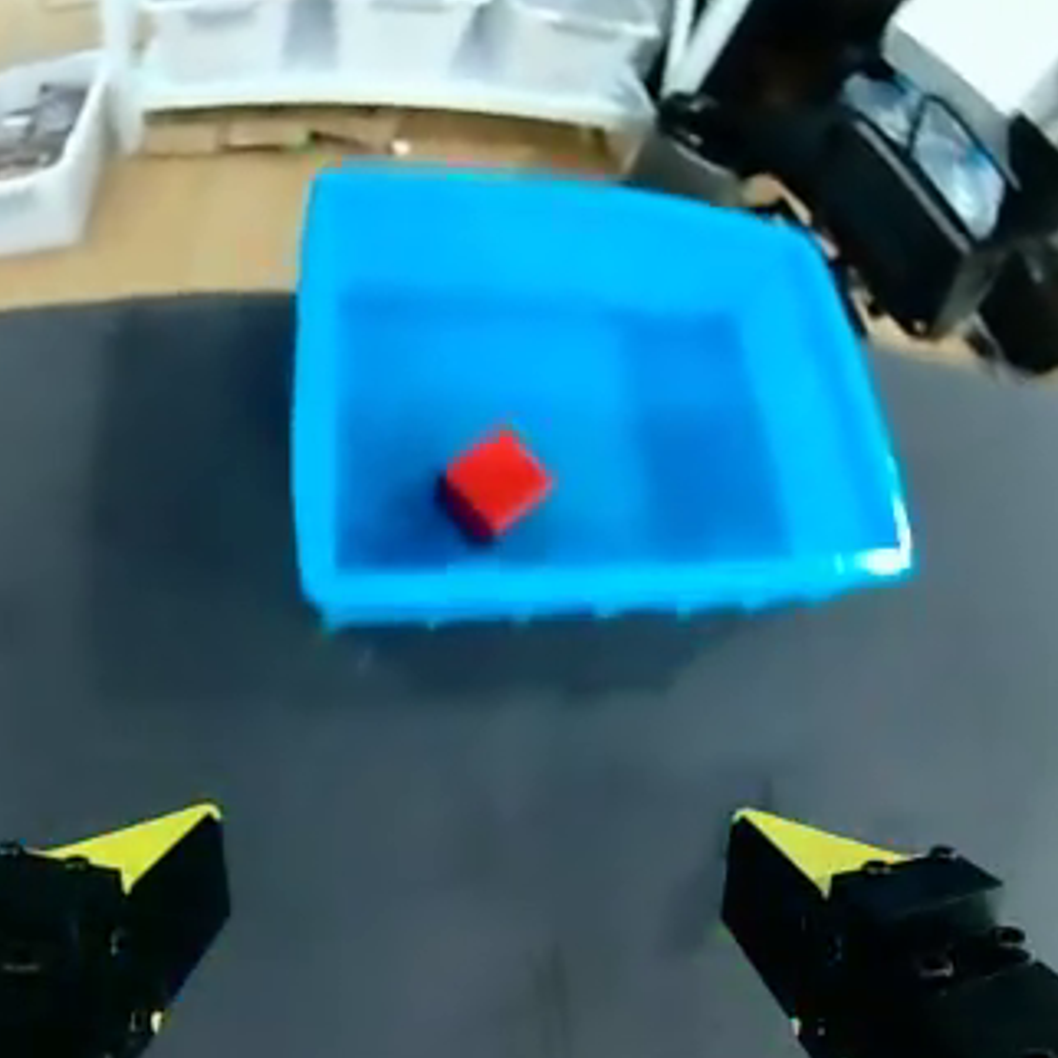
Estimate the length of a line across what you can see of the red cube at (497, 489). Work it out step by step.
Actual size: about 3.2 cm
Endpoints: (463, 450), (521, 517)
Size in pixels = sqrt((521 - 463)^2 + (517 - 450)^2) = 89 px
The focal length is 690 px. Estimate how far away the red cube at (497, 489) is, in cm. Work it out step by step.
Depth = focal length * actual size / size in pixels = 690 * 3.2 / 89 = 24.8 cm
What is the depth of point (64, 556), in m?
0.24
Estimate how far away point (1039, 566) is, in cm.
35.6
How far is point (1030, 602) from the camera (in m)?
0.34
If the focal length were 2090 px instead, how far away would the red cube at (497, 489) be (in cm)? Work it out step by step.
Depth = focal length * actual size / size in pixels = 2090 * 3.2 / 89 = 75.1 cm
